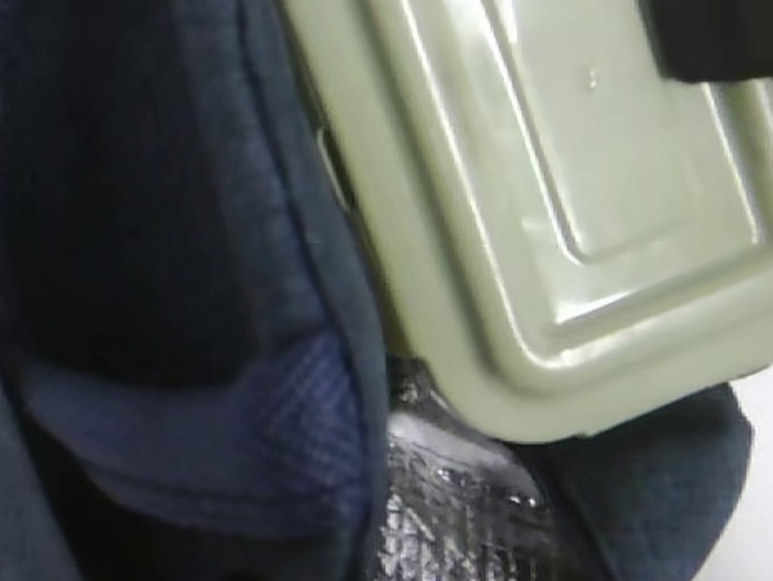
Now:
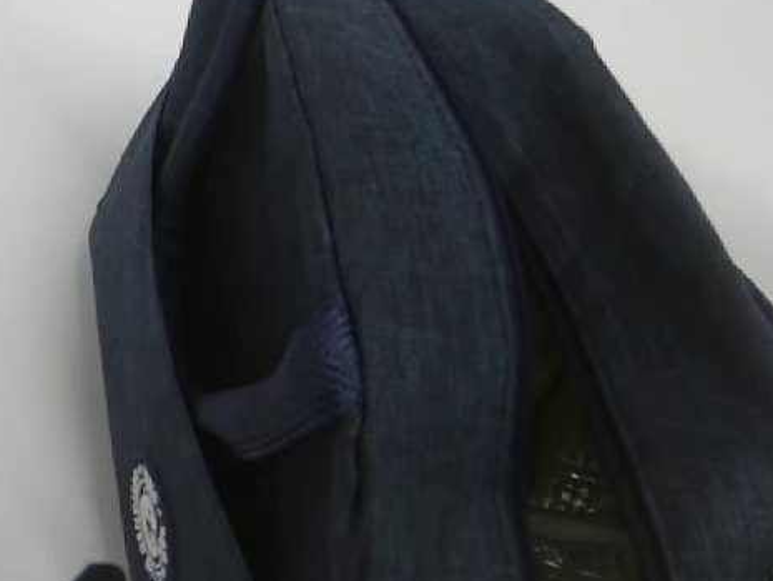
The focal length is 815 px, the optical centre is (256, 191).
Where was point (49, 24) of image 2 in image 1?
out of view
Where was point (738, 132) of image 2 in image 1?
out of view
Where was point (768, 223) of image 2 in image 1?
out of view
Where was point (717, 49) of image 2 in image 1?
out of view
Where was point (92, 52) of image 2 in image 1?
out of view
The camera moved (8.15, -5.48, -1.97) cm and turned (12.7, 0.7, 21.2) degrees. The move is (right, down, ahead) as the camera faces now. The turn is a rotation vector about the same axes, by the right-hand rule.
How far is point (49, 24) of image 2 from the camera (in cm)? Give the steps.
Match in image 1: out of view, so can't triangulate
Depth ≈ 46.3 cm
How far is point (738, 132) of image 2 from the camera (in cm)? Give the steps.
Match in image 1: out of view, so can't triangulate
Depth ≈ 48.0 cm
